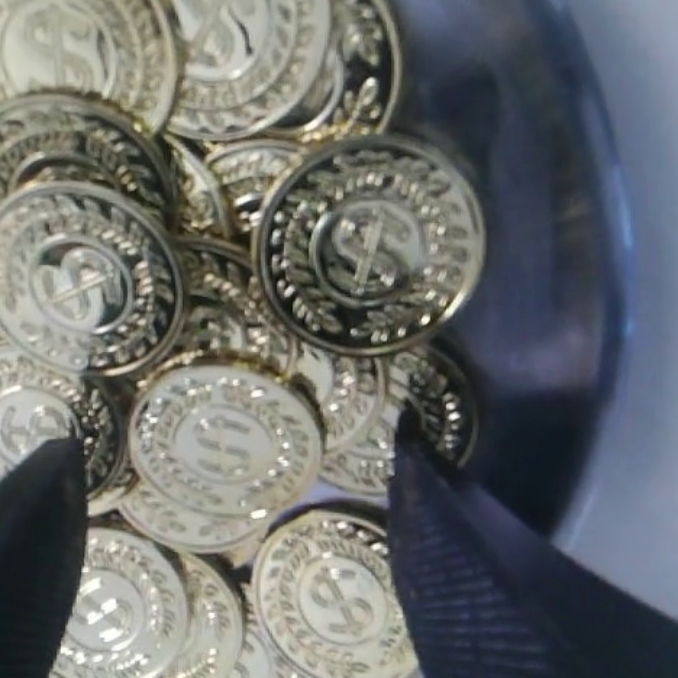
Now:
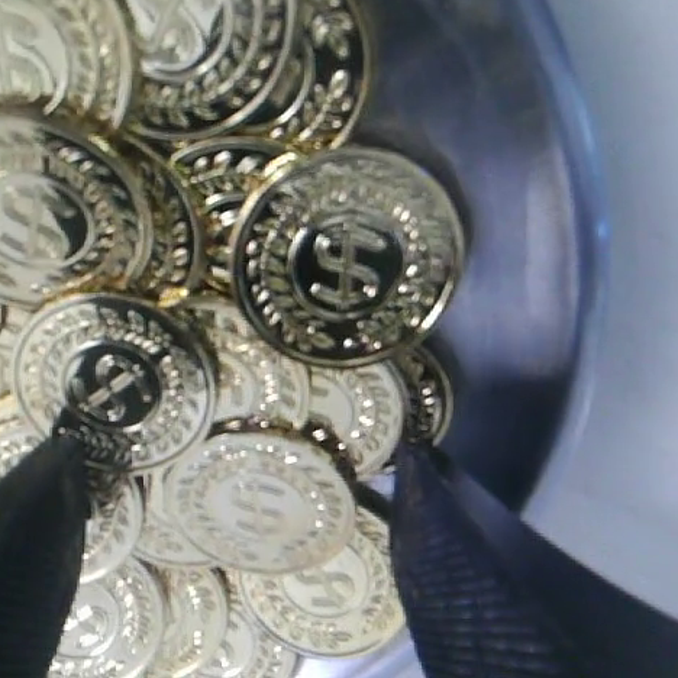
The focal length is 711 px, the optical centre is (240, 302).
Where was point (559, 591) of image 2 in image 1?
on the gripper
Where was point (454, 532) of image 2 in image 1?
on the gripper
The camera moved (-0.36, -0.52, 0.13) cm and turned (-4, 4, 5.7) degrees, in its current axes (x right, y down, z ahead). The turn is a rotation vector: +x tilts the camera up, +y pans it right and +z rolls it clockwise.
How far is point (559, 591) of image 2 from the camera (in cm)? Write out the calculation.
Same point in image 1: it moves with the camera, so can't triangulate
Depth ≈ 7.5 cm
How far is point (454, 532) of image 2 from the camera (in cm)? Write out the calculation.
Same point in image 1: it moves with the camera, so can't triangulate
Depth ≈ 9.1 cm
